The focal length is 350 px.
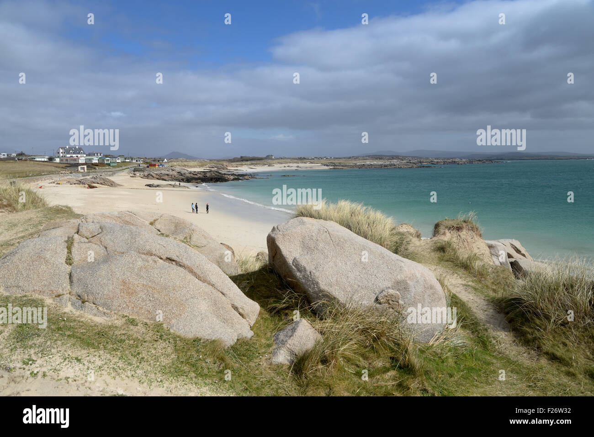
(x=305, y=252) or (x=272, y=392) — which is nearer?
(x=272, y=392)

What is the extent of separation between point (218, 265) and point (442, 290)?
503 centimetres

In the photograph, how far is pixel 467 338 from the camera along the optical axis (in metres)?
6.57

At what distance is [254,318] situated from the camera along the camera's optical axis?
239 inches

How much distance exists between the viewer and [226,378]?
4.59 metres

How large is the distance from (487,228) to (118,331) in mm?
25885

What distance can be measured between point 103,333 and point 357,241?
14.8ft

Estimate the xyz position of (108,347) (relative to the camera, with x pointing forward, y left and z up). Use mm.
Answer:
(4371, 2378, -1622)

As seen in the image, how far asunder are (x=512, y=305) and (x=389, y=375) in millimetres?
3703

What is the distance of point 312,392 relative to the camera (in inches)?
186

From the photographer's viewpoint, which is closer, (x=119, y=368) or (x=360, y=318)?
(x=119, y=368)

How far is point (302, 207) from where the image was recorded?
1355cm

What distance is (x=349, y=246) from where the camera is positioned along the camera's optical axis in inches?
263

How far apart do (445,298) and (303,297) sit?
8.91 feet

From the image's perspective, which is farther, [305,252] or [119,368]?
[305,252]

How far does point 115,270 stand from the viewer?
5414mm

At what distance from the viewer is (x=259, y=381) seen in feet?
15.7

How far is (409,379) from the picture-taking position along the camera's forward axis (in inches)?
201

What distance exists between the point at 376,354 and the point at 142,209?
28.0m

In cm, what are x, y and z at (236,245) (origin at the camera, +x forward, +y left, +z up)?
(1766, 308, -137)

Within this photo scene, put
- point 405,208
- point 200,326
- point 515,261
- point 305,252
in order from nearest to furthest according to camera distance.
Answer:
point 200,326 → point 305,252 → point 515,261 → point 405,208

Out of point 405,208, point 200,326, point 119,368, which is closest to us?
point 119,368

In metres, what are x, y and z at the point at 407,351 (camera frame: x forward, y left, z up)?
(5.56, -1.77, -2.14)
